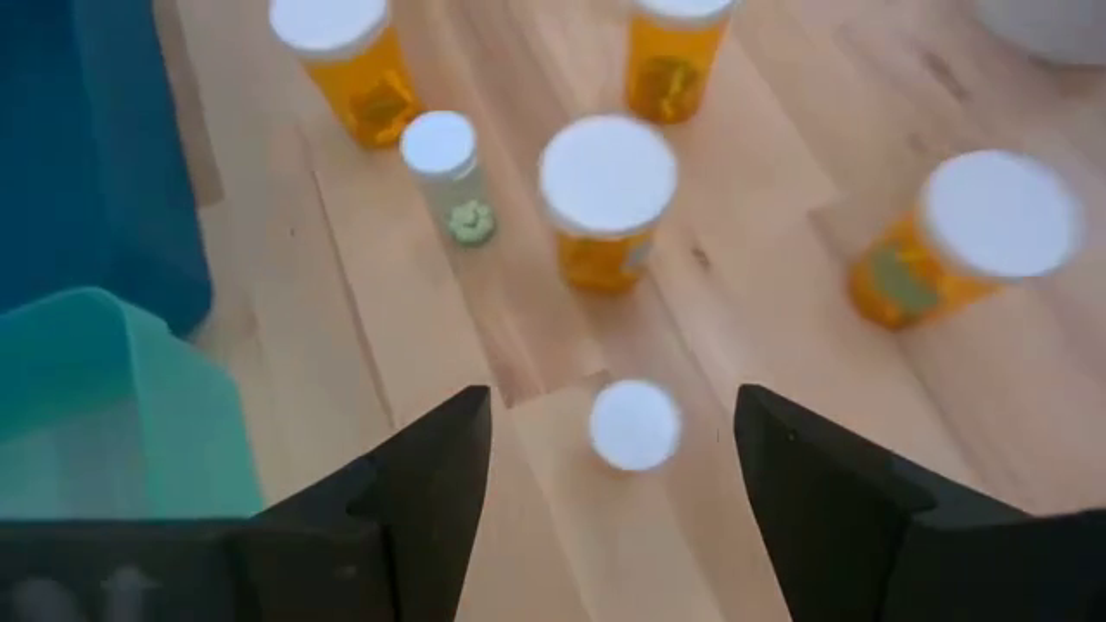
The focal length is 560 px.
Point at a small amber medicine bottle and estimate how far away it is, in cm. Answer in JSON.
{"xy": [336, 31], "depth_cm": 20.5}
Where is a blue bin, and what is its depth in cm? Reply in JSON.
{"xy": [75, 145], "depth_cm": 28.4}
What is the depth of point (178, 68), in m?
0.30
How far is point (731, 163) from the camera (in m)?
0.25
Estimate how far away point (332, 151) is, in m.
0.27
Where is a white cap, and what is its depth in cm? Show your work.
Location: (609, 161)
Edges: (540, 176), (676, 176)
Apparent size = 676 - 540 = 136 px
Real size ≈ 4.4 cm
Depth = focal length · real size / apparent size = 560 · 4.4 / 136 = 18.1 cm
